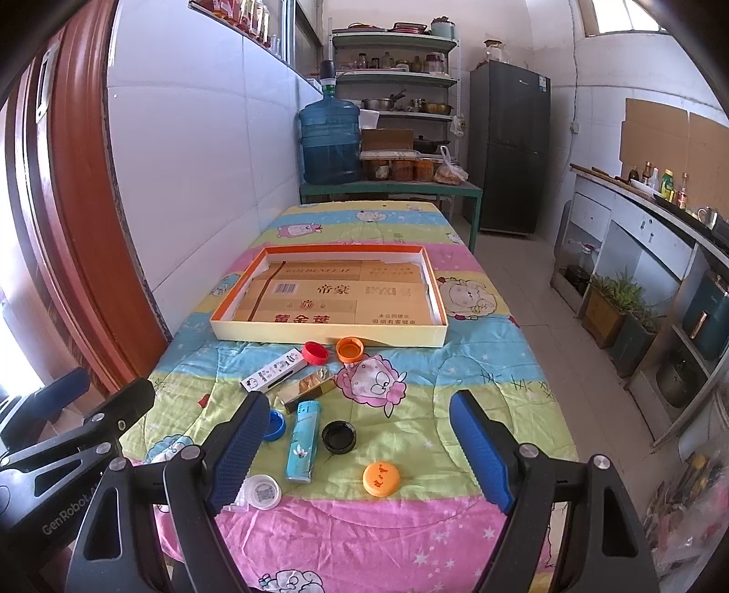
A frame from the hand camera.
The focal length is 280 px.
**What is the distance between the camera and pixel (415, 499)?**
19.0 centimetres

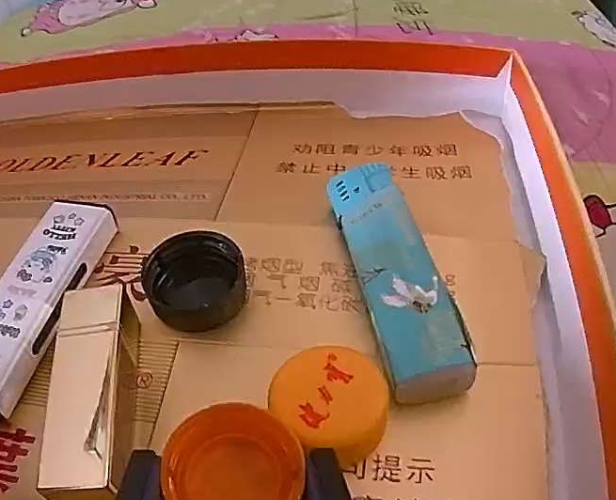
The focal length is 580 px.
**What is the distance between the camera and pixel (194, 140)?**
24.0 centimetres

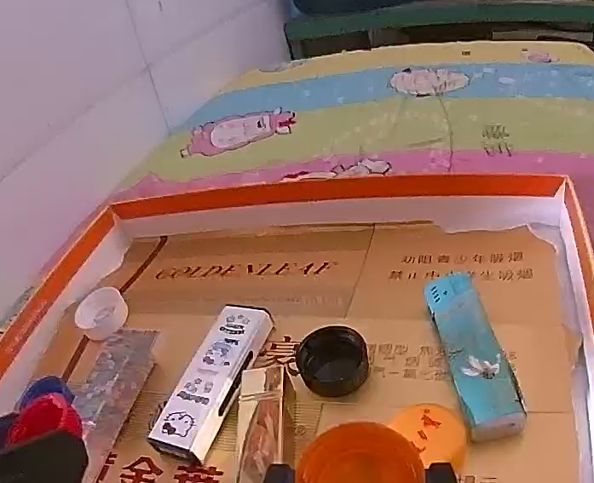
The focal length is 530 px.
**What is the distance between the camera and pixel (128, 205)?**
35.9 centimetres

